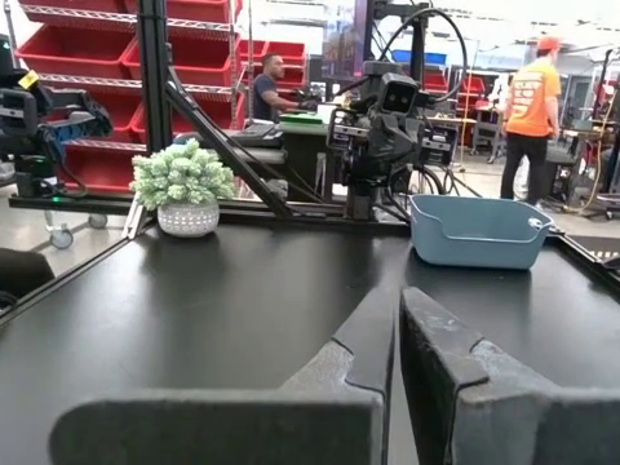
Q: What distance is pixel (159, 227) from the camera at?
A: Approximately 756 mm.
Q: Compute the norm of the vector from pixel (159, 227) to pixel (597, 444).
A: Approximately 778 mm.
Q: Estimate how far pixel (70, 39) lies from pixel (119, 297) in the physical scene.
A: Approximately 2682 mm.
